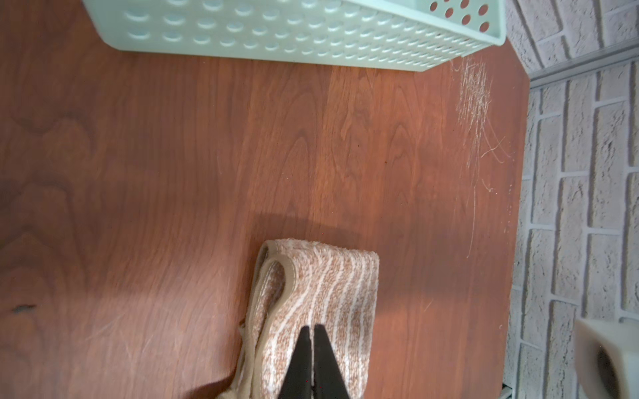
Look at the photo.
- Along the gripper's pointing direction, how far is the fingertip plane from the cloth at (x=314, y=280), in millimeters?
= 58
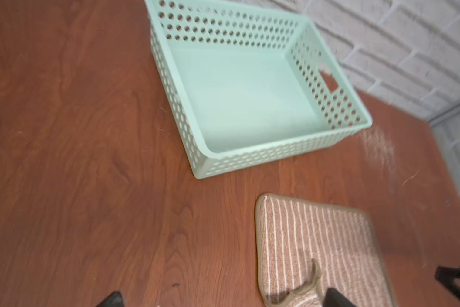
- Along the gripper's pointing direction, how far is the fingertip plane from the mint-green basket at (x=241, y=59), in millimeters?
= 403
